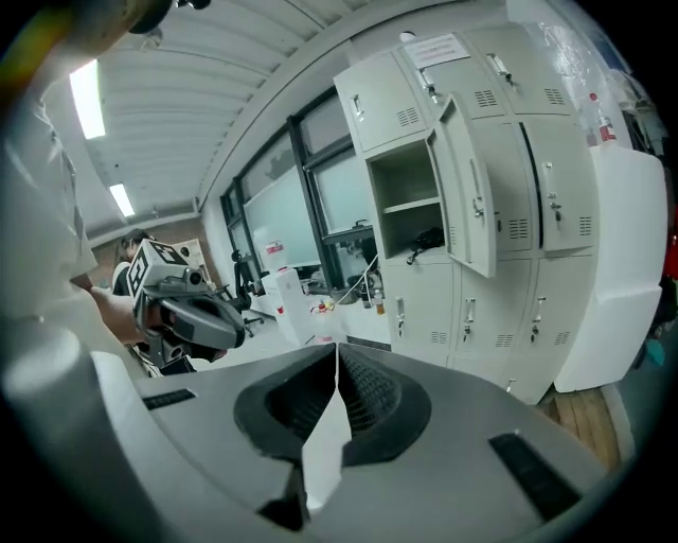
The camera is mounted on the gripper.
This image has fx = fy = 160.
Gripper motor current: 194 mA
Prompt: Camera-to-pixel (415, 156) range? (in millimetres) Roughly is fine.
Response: 581 millimeters.

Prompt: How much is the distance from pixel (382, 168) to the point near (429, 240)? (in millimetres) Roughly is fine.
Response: 414 millimeters.

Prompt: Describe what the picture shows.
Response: A fisheye view from a gripper shows a room with pale metal lockers, windows, ceiling lights and another hand-held device off to the left.

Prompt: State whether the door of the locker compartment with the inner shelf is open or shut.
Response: It is open.

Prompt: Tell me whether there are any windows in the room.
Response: Yes, there are.

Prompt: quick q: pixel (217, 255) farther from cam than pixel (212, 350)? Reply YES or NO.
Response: YES.

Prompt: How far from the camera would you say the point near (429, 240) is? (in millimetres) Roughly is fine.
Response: 663 millimeters.

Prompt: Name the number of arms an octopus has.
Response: An octopus has eight arms.

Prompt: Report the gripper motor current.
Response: The gripper motor current is 194 mA.

